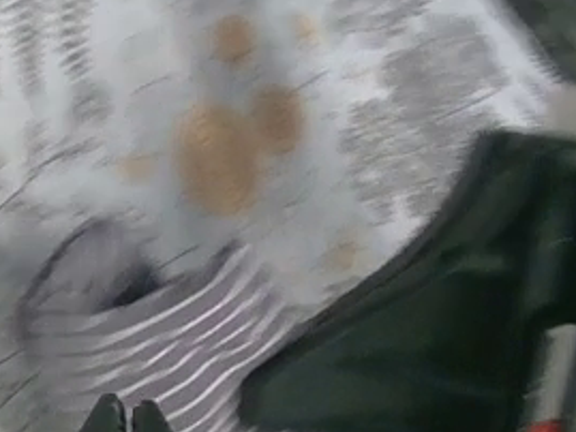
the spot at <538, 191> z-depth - 0.28 m
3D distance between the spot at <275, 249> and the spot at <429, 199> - 0.11 m
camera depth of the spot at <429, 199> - 0.48 m
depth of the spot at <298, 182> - 0.41 m
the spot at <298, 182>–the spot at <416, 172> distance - 0.09 m
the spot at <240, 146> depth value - 0.39 m
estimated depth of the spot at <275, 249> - 0.39 m
